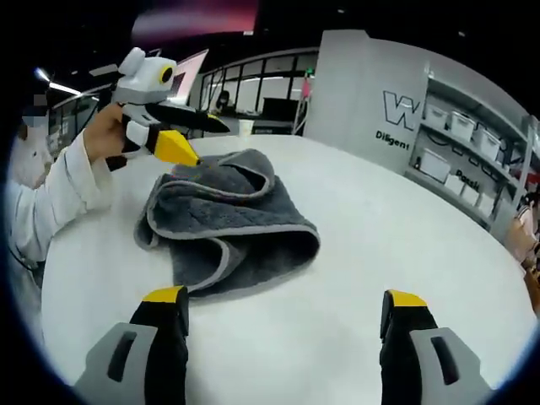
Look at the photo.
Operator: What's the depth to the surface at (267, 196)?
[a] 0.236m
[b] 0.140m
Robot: [a]
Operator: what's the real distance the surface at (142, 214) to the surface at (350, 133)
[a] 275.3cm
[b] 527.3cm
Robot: [a]
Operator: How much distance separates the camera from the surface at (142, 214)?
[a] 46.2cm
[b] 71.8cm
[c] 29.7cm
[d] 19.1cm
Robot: [d]
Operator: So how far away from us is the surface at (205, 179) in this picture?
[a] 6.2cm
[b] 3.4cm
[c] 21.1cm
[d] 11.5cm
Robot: [c]
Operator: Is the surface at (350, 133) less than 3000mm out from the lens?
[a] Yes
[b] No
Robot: [a]
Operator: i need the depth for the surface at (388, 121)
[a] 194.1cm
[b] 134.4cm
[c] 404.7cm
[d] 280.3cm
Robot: [a]
